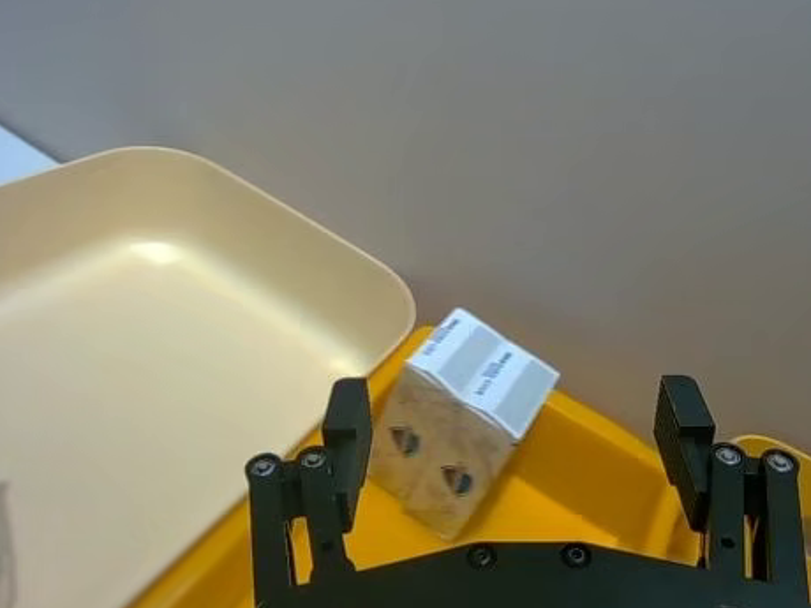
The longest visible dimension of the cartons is 11 cm.
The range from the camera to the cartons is 35 cm.
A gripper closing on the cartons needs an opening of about 7 cm.
